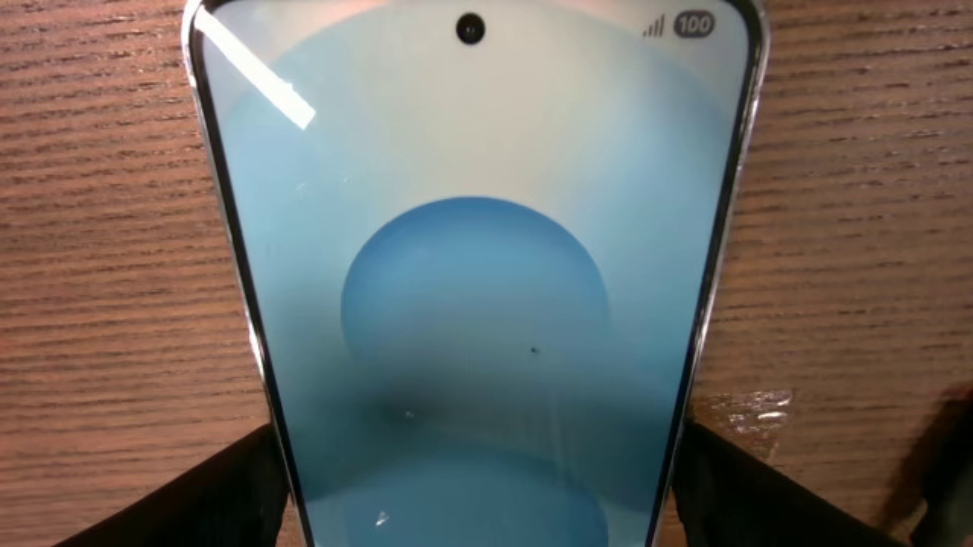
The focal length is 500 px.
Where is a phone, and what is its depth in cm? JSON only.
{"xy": [478, 149], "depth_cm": 6.6}
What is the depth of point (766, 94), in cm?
7.1
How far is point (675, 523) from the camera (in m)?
0.107
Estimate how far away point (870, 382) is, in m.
0.092
